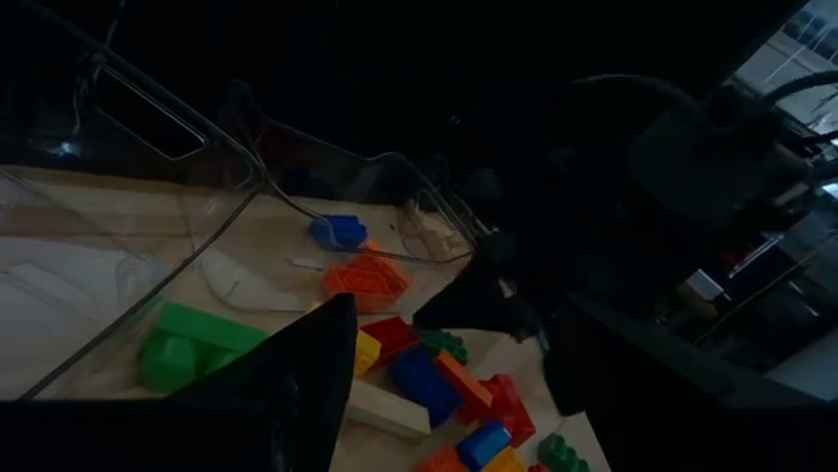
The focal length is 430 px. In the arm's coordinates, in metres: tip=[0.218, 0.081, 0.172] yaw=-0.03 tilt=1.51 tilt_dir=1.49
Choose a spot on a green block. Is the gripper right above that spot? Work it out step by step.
Green block: pixel (437, 340)
Going straight down, the gripper lands: below the image
Error right in the image ≈ 0.135 m
Error up in the image ≈ 0.254 m
Image right, in the arm's axes = (cos(yaw), sin(yaw)) = (cos(-0.03), sin(-0.03)) = (1.000, -0.030)
Image up, in the arm's axes = (-sin(yaw), cos(yaw)) = (0.030, 1.000)
Move = error right × image right + error up × image up = 0.135 × (1.000, -0.030) + 0.254 × (0.030, 1.000) = (0.143, 0.250) m
Target = tip + move = (0.218, 0.081) + (0.143, 0.250) = (0.361, 0.331) m
Length of the move = √(0.143² + 0.250²) = 0.288 m
Lined up (within 0.02 m)? 0.288 ≥ 0.02, so no
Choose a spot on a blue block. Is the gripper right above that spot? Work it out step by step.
Blue block: pixel (420, 380)
Going straight down, the gripper lands: below the image
Error right in the image ≈ 0.118 m
Error up in the image ≈ 0.190 m
Image right, in the arm's axes = (cos(yaw), sin(yaw)) = (cos(-0.03), sin(-0.03)) = (1.000, -0.030)
Image up, in the arm's axes = (-sin(yaw), cos(yaw)) = (0.030, 1.000)
Move = error right × image right + error up × image up = 0.118 × (1.000, -0.030) + 0.190 × (0.030, 1.000) = (0.124, 0.186) m
Target = tip + move = (0.218, 0.081) + (0.124, 0.186) = (0.342, 0.267) m
Length of the move = √(0.124² + 0.186²) = 0.224 m
Lined up (within 0.02 m)? 0.224 ≥ 0.02, so no
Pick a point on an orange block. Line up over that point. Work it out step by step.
Orange block: pixel (473, 391)
Going straight down, the gripper lands: below the image
Error right in the image ≈ 0.164 m
Error up in the image ≈ 0.194 m
Image right, in the arm's axes = (cos(yaw), sin(yaw)) = (cos(-0.03), sin(-0.03)) = (1.000, -0.030)
Image up, in the arm's axes = (-sin(yaw), cos(yaw)) = (0.030, 1.000)
Move = error right × image right + error up × image up = 0.164 × (1.000, -0.030) + 0.194 × (0.030, 1.000) = (0.170, 0.189) m
Target = tip + move = (0.218, 0.081) + (0.170, 0.189) = (0.388, 0.270) m
Length of the move = √(0.170² + 0.189²) = 0.254 m
Lined up to begin with (within 0.02 m)? 0.254 ≥ 0.02, so no
